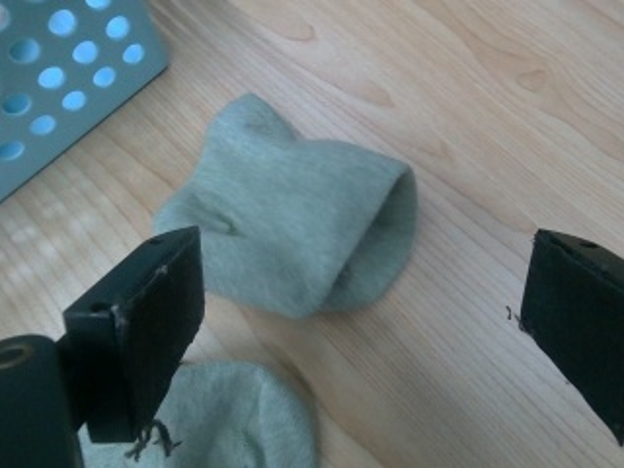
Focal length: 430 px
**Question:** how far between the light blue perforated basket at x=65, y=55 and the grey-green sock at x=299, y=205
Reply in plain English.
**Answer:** Somewhere around 98 mm.

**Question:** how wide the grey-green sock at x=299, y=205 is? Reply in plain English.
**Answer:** Close to 61 mm.

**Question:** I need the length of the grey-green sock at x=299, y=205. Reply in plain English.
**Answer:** About 90 mm.

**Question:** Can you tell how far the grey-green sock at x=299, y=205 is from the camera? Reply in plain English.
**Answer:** The grey-green sock at x=299, y=205 sits about 145 mm away.

